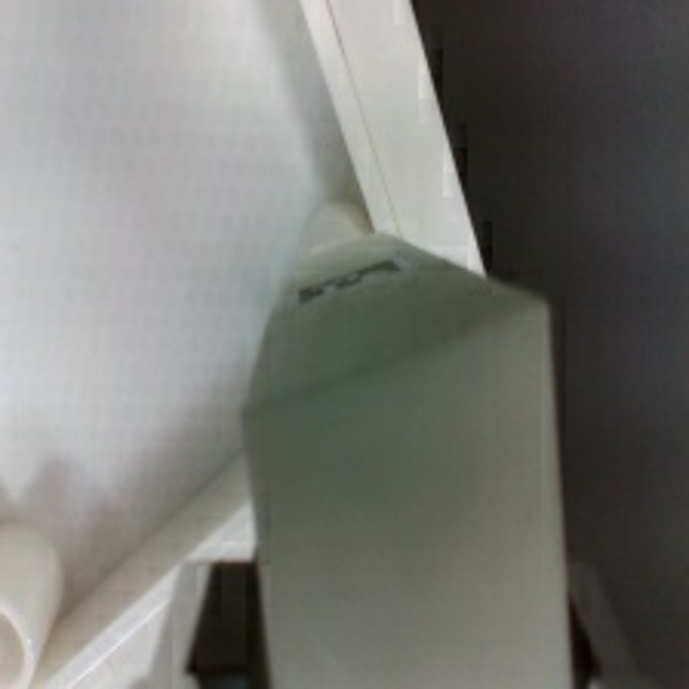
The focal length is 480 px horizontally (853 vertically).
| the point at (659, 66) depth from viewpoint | 176 mm |
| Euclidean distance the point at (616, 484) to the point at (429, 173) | 133 mm |
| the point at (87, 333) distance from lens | 192 mm |
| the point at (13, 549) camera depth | 204 mm |
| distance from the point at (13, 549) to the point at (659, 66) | 276 mm |
